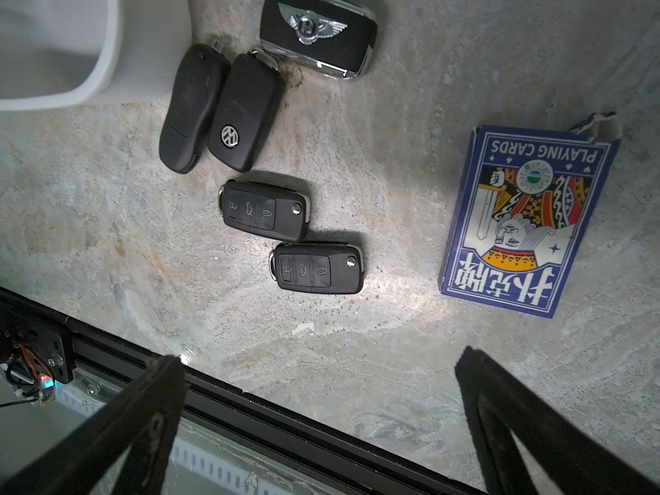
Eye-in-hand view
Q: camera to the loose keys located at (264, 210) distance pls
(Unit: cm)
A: 19.0
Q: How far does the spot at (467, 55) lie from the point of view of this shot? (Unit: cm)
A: 15.8
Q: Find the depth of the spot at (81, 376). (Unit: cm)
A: 30.3
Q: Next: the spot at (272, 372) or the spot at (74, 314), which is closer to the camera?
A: spot at (272, 372)
